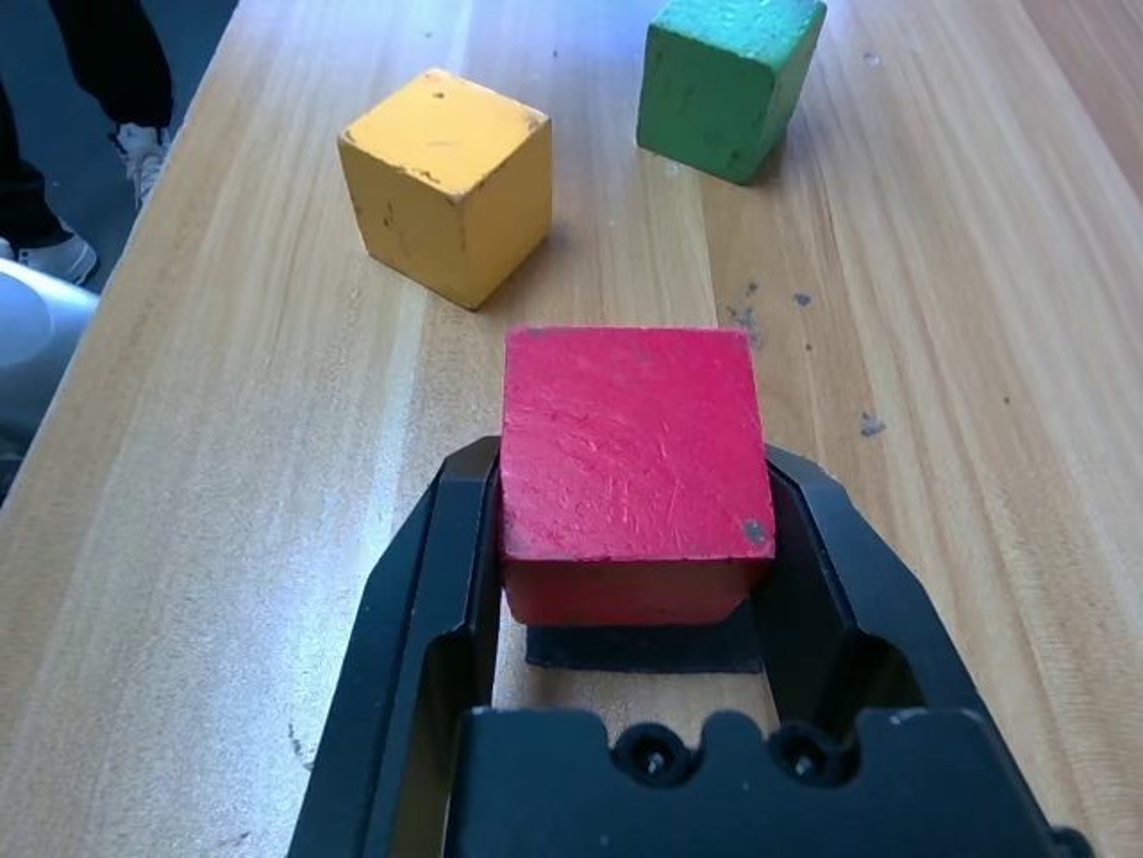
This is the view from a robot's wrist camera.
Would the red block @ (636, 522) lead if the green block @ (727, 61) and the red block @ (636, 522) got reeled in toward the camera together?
yes

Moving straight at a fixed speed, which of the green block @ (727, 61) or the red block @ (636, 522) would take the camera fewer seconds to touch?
the red block

